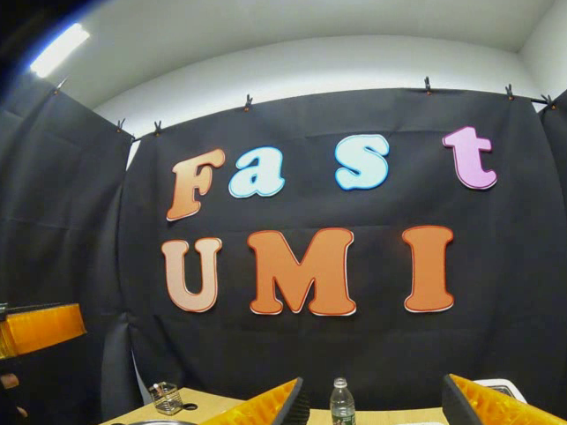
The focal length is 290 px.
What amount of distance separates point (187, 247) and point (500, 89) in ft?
5.68

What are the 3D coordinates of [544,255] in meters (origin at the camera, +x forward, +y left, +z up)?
(0.610, -0.829, -0.124)

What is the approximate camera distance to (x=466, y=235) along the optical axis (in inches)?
29.07

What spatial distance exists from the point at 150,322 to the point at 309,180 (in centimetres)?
88.6

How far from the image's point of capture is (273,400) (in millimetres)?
110

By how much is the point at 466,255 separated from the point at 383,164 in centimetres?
44.6

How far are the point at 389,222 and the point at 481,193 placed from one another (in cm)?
34.0

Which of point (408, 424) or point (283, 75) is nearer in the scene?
point (408, 424)

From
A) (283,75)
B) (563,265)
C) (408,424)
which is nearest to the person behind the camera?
(408,424)

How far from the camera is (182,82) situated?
1.28 meters

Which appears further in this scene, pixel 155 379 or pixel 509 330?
pixel 155 379

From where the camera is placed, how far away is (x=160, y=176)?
3.564ft

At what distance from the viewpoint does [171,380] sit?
93.7cm

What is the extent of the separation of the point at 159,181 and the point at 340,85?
0.95 metres

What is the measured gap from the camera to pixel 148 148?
110.6 cm

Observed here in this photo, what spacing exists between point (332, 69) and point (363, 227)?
99.9 cm

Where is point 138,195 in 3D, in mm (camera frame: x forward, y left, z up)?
(1069, 620, 106)

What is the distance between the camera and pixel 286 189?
1002mm

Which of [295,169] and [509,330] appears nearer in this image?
[509,330]

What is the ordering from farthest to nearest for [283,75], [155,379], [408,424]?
[283,75] > [155,379] > [408,424]

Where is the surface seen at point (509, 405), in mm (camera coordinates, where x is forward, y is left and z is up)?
(59, -85, -88)

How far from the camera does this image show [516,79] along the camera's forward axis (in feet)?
3.46

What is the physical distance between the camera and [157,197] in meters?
1.07
